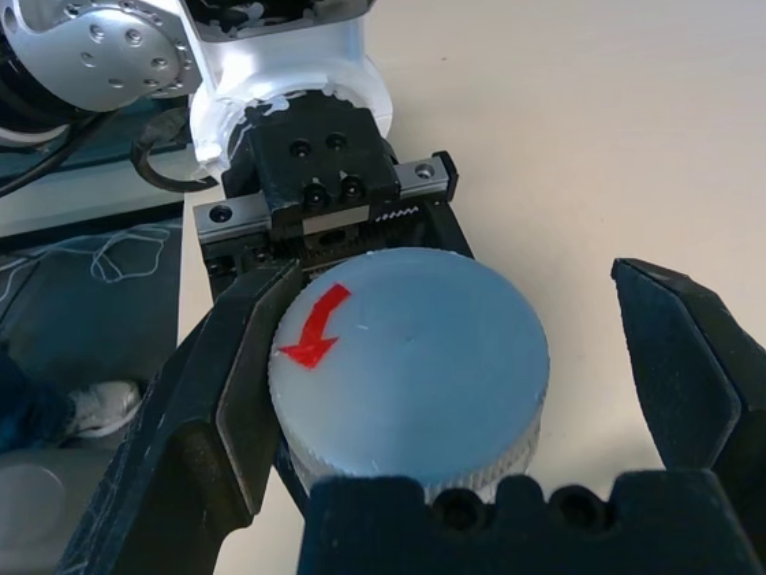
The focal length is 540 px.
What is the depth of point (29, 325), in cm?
109.9
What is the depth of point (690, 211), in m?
0.392
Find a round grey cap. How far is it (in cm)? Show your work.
Location: (411, 355)
Endpoints: (271, 361), (546, 380)
Span in the image = √((546 − 271)² + (380 − 361)²) = 276 px
Real span ≈ 4.9 cm
Distance from the camera = focal length × real span / span in the image = 540 × 4.9 / 276 = 9.6 cm
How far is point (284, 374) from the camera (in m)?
0.094
